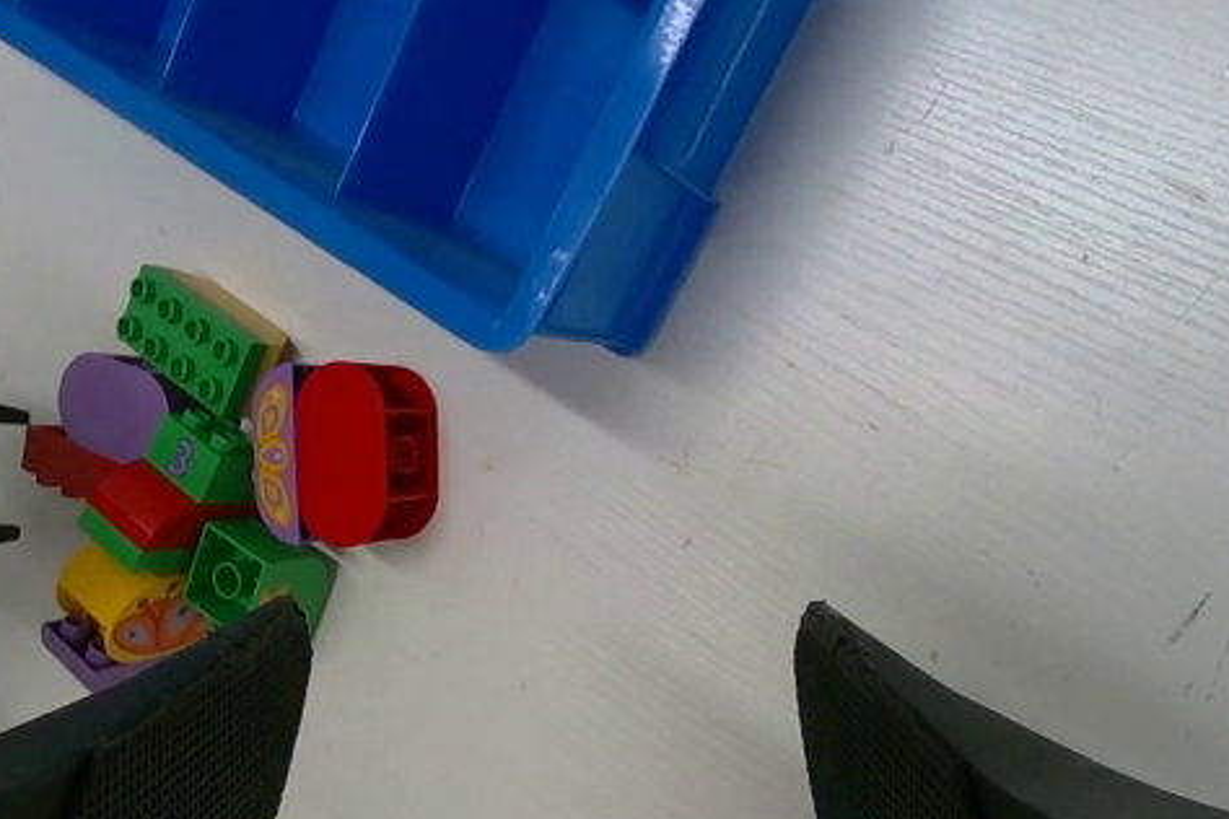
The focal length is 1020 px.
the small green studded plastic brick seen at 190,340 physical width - 3.2 cm
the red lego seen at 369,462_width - 4.8 cm
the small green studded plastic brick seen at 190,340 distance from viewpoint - 37.2 cm
